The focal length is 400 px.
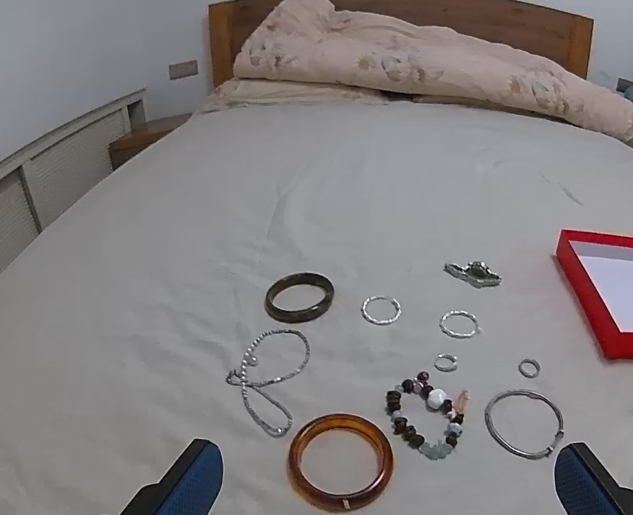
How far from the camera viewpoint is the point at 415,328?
37.3 cm

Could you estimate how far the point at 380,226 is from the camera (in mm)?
553

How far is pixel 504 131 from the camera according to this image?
1.055m

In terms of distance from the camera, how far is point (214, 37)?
1.726 m

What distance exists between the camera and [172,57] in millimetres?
1850

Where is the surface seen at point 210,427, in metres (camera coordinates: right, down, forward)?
(-0.091, 0.133, 0.295)

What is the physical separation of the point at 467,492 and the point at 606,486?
0.661 ft

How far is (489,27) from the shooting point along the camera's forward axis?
4.966 ft

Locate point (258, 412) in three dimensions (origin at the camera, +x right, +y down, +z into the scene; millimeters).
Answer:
(-51, 124, 306)

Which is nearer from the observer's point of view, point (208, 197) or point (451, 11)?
point (208, 197)

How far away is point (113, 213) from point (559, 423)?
2.643 ft

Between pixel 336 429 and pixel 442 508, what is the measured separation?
0.102 m

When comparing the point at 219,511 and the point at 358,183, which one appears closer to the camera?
the point at 219,511

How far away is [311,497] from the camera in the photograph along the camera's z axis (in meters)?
0.237

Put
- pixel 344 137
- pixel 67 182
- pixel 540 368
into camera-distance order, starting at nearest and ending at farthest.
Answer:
pixel 540 368 → pixel 344 137 → pixel 67 182

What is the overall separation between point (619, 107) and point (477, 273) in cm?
137.3

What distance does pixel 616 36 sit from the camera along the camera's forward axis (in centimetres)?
137.1
